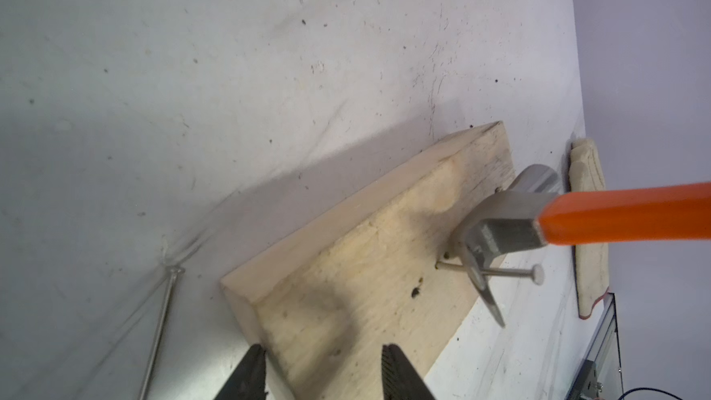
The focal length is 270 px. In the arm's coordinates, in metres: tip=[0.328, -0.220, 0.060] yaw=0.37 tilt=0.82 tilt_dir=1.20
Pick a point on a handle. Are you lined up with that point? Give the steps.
Handle: pixel (615, 213)
Going straight down, the gripper lands at: (324, 357)
Offset right in the image ≈ 0.097 m
Offset up in the image ≈ 0.048 m
Image right, in the arm's axes = (cos(yaw), sin(yaw)) = (cos(0.37), sin(0.37)) = (0.932, 0.362)
Image up, in the arm's axes = (-sin(yaw), cos(yaw)) = (-0.362, 0.932)
Move = offset right × image right + offset up × image up = 0.097 × (0.932, 0.362) + 0.048 × (-0.362, 0.932) = (0.073, 0.080) m
New position = tip + move = (0.328, -0.220) + (0.073, 0.080) = (0.401, -0.140) m
Distance to move = √(0.073² + 0.080²) = 0.108 m
Lined up (within 0.02 m)? 0.108 ≥ 0.02, so no
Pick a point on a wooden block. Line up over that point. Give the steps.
Wooden block: pixel (322, 297)
Going straight down, the gripper lands at: (324, 357)
Offset right in the image ≈ -0.001 m
Offset up in the image ≈ 0.020 m
Image right, in the arm's axes = (cos(yaw), sin(yaw)) = (cos(0.37), sin(0.37)) = (0.932, 0.362)
Image up, in the arm's axes = (-sin(yaw), cos(yaw)) = (-0.362, 0.932)
Move = offset right × image right + offset up × image up = -0.001 × (0.932, 0.362) + 0.020 × (-0.362, 0.932) = (-0.008, 0.018) m
New position = tip + move = (0.328, -0.220) + (-0.008, 0.018) = (0.320, -0.202) m
Distance to move = √((-0.008)² + 0.018²) = 0.01970 m
Lined up to begin with (within 0.02 m)? 0.01970 < 0.02, so yes
